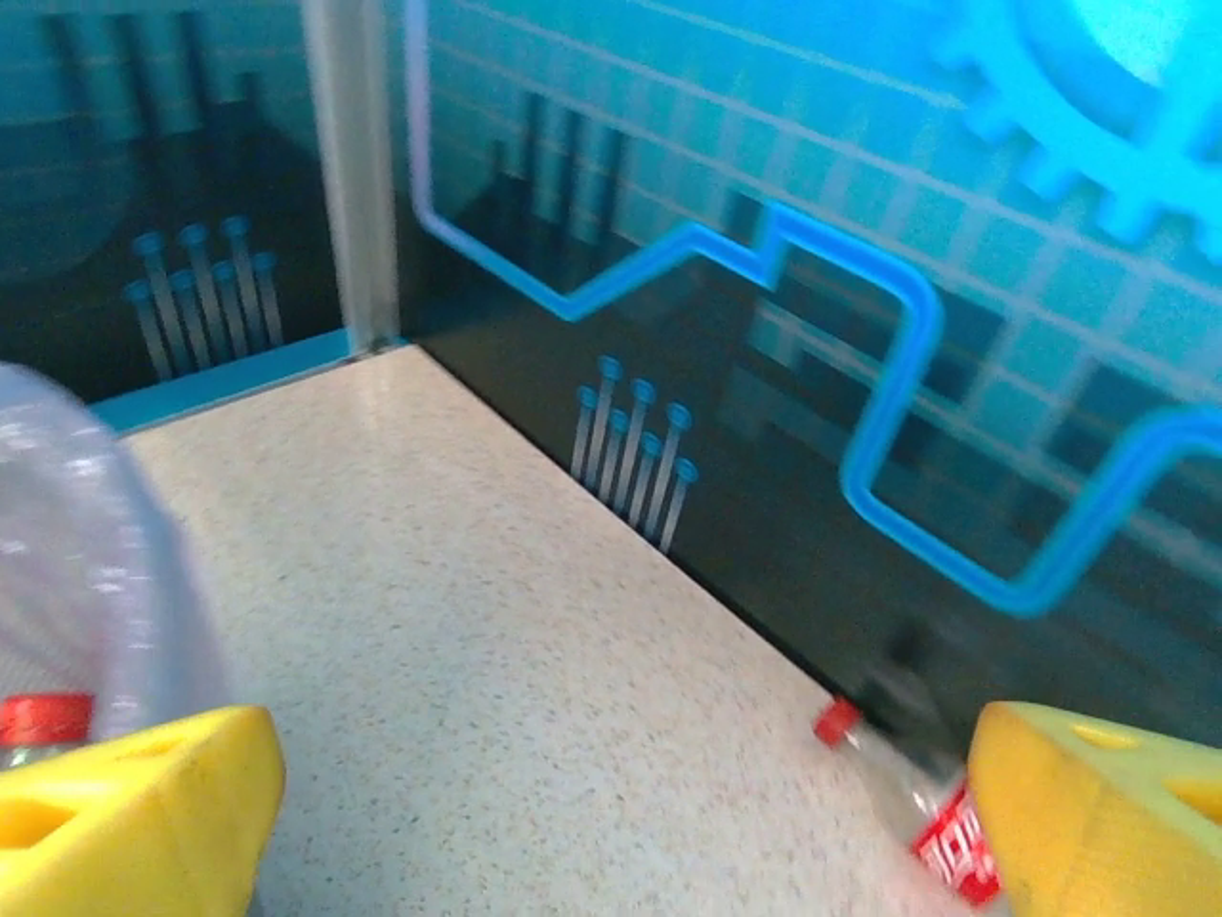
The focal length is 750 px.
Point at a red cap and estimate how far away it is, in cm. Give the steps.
Position in the image: (31, 717)
Edge pixels: (46, 694), (46, 744)
Size in pixels = 744 − 694 = 50 px
Actual size ≈ 1.7 cm
Distance from the camera = focal length × actual size / size in pixels = 750 × 1.7 / 50 = 25.5 cm
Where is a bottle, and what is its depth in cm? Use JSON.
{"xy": [919, 788], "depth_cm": 48.2}
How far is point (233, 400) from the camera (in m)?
0.687
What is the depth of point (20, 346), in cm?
60.9
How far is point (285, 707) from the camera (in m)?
0.468
